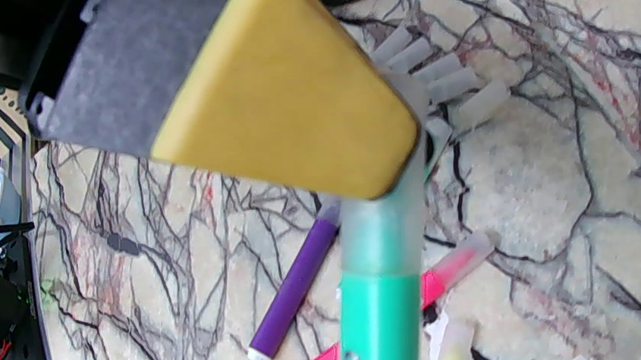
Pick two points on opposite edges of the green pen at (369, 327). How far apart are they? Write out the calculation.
Real size ≈ 1.3 cm
Opposite edges: (341, 327), (419, 329)
Apparent size = √((419 − 341)² + (329 − 327)²) = 78 px
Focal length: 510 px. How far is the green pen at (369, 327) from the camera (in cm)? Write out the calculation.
Distance from the camera = focal length × real size ÷ apparent size = 510 × 1.3 ÷ 78 = 8.5 cm
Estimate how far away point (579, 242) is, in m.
0.261
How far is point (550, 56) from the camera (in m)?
0.355
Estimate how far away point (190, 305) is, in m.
0.318
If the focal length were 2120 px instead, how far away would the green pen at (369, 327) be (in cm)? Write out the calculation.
Distance from the camera = focal length × real size ÷ apparent size = 2120 × 1.3 ÷ 78 = 35.3 cm
